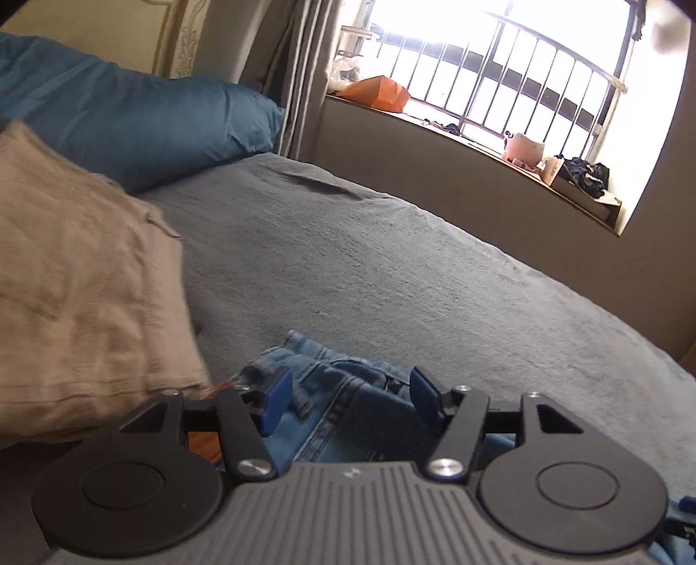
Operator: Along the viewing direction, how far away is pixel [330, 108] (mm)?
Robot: roughly 1276mm
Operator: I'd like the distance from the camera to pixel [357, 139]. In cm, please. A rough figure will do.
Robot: roughly 129cm
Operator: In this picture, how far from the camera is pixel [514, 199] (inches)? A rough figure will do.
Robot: roughly 46in
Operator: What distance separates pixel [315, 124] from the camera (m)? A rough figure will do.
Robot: roughly 1.29m
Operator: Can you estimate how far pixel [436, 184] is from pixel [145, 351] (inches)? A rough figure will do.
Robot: roughly 50in
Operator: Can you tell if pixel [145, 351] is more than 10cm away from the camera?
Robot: yes
